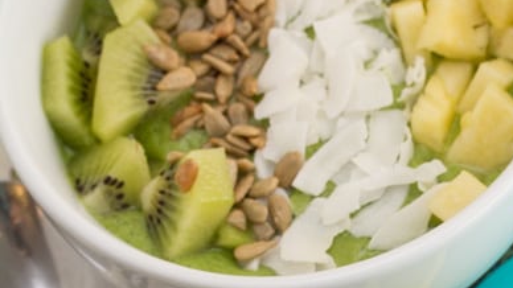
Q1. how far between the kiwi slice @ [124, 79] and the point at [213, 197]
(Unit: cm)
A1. roughly 4.2 centimetres

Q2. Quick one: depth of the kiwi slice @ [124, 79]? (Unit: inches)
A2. roughly 18.6 inches

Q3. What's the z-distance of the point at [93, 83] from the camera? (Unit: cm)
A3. roughly 48.0 centimetres

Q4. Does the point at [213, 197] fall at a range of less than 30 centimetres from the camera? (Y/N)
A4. N

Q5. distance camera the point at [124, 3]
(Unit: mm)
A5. roughly 481 millimetres

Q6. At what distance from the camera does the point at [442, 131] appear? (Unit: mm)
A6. roughly 466 millimetres

